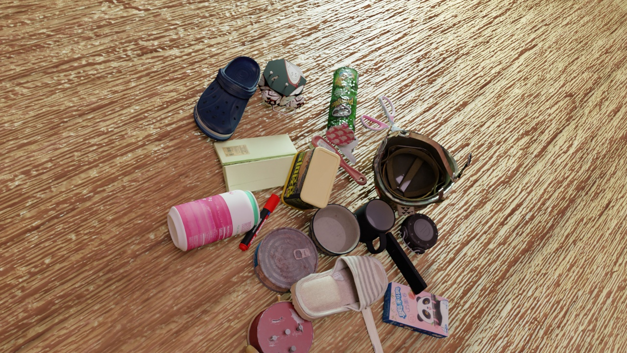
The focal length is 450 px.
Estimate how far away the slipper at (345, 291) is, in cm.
92.4
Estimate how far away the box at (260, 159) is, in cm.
101.3
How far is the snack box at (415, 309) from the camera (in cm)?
100.8
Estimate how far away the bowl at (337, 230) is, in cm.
99.3
